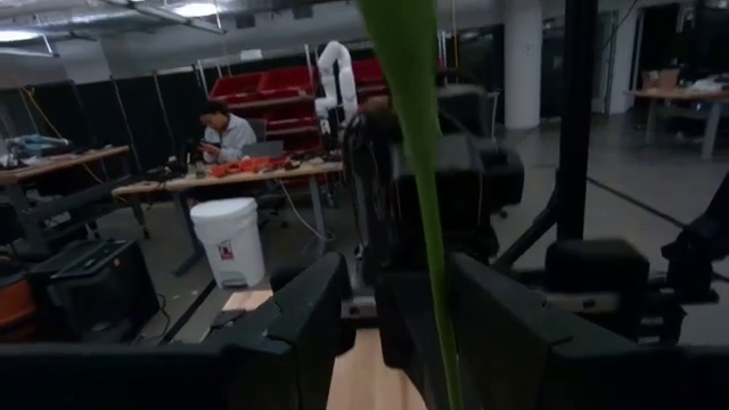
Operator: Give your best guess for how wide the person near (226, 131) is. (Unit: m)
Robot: 0.42 metres.
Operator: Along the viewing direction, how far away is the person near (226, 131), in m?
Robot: 3.22 metres.
